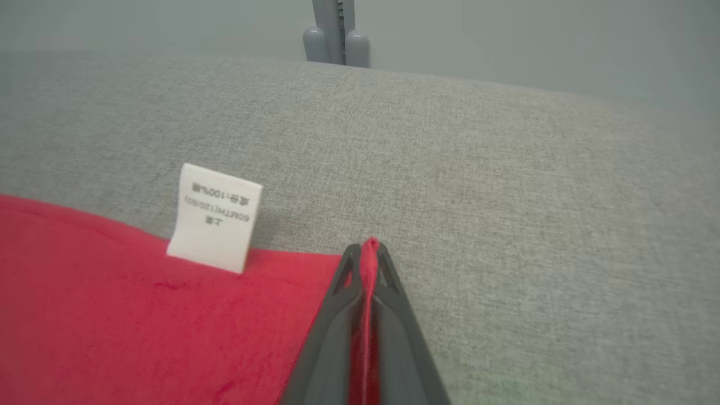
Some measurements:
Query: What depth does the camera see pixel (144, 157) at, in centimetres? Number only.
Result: 12.9
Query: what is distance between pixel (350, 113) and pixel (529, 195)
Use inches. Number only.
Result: 3.8
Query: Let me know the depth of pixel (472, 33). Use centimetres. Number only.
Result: 39.3
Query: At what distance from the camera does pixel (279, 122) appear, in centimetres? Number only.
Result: 14.3
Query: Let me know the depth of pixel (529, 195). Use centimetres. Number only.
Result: 11.7
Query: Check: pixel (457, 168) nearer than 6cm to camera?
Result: Nope
